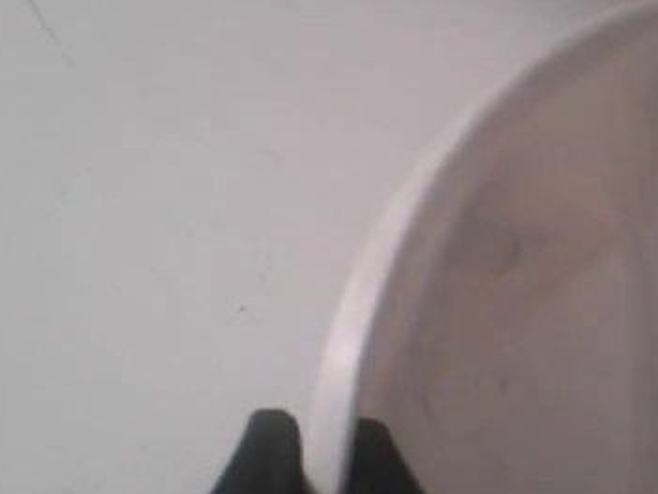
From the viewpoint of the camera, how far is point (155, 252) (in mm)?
360

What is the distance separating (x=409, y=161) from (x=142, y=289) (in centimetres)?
12.1

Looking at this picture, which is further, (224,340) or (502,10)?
(502,10)

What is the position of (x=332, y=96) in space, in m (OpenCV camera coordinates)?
(0.002, -0.064, 0.391)

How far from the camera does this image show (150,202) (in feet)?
1.21

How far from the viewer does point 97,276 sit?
356 mm

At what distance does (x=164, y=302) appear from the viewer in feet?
1.16

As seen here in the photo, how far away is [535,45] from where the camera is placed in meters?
0.41

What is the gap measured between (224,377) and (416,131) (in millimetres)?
131

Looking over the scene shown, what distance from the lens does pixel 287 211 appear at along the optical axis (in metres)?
0.37

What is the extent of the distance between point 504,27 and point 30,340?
0.24m

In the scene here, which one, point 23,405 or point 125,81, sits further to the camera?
point 125,81

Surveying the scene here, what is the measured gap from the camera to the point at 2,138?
0.38m

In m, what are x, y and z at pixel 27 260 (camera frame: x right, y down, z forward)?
(-0.117, 0.005, 0.357)

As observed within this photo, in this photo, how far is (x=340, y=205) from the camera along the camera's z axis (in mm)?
373

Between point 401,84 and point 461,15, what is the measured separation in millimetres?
44

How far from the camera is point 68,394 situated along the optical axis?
33.9 cm

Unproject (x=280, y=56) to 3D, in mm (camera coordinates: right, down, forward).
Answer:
(-21, -81, 397)

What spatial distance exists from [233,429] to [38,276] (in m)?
0.10

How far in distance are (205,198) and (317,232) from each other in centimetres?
4.7
